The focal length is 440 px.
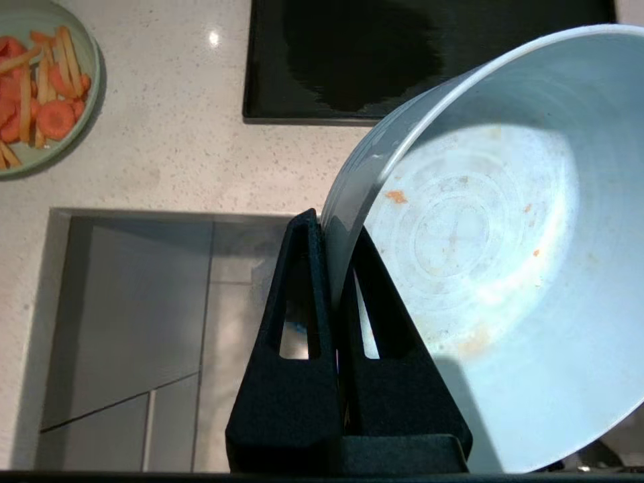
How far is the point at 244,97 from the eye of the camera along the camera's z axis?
0.421 meters

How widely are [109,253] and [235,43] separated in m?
0.317

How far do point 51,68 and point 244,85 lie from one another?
0.196m

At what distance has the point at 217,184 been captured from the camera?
42.3cm

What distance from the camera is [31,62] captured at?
43.0 cm

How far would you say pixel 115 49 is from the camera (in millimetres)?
447

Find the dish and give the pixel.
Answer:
(501, 242)

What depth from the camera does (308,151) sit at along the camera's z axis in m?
0.433

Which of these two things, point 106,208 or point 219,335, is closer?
point 106,208

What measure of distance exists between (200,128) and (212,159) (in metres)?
0.036

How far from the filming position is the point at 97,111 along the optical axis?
433mm

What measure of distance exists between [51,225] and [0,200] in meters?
0.058

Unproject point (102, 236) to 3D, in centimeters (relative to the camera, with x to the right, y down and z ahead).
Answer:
(-28.6, -0.6, 55.0)

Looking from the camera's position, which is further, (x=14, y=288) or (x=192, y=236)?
(x=192, y=236)

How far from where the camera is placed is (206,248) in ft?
3.478

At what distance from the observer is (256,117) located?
42.2cm

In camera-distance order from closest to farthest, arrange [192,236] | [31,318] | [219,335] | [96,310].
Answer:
[31,318] → [96,310] → [192,236] → [219,335]

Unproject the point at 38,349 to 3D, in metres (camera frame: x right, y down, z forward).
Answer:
(-0.274, 0.104, 0.402)
